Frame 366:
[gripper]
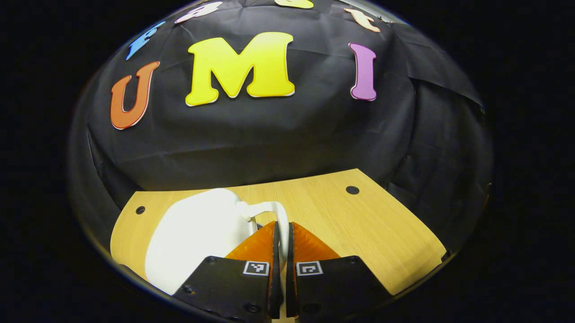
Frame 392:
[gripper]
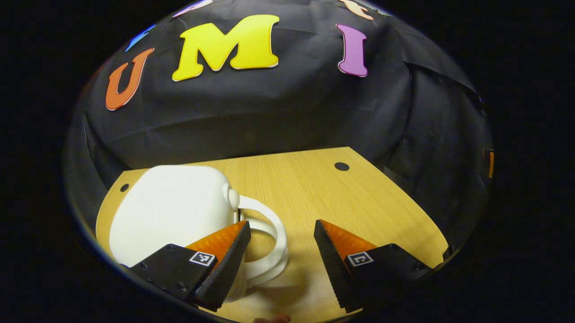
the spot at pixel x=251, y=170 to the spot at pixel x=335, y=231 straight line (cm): 36.9
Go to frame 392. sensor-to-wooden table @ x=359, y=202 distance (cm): 32.5
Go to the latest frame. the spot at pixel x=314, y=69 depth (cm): 37.1
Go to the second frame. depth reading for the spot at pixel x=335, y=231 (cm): 10.9
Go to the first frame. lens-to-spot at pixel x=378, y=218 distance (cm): 34.9
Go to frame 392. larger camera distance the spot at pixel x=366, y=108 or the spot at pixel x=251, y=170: spot at pixel x=366, y=108
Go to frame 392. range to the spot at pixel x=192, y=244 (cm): 7.7
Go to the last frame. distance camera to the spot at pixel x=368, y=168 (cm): 45.8
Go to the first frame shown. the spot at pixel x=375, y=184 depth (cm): 50.9
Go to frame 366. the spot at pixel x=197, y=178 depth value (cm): 45.6
